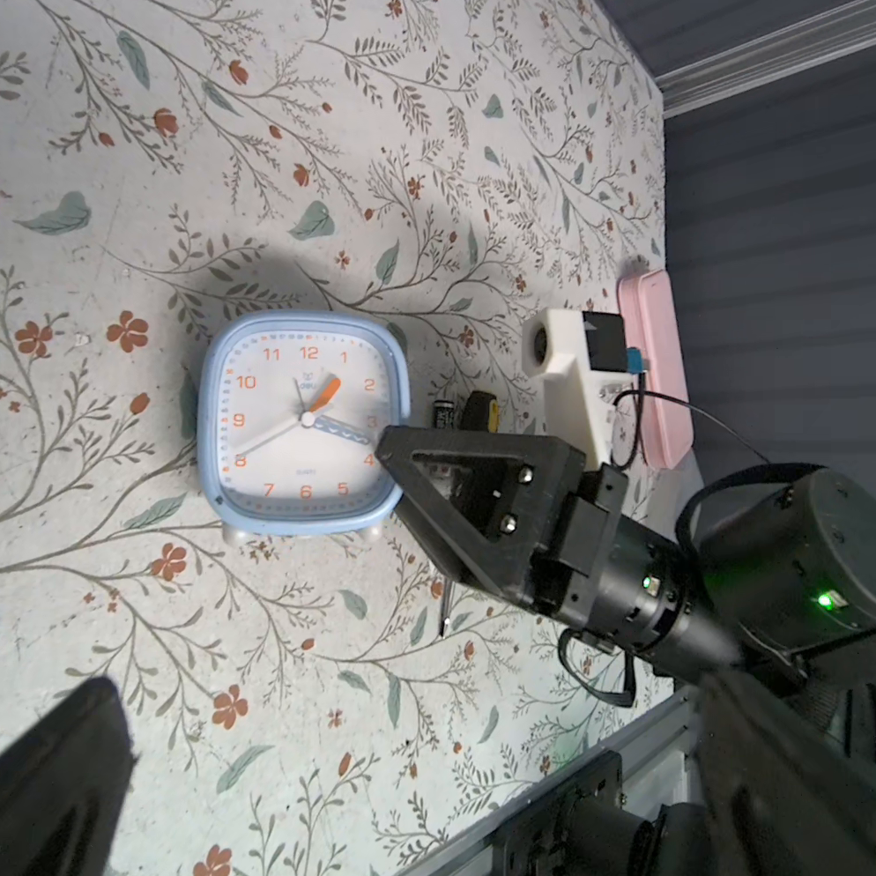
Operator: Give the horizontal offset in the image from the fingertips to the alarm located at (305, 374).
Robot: 0.042 metres to the left
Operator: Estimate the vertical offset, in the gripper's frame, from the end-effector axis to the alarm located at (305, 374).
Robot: 0.027 metres down
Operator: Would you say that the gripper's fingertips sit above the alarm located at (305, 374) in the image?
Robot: no
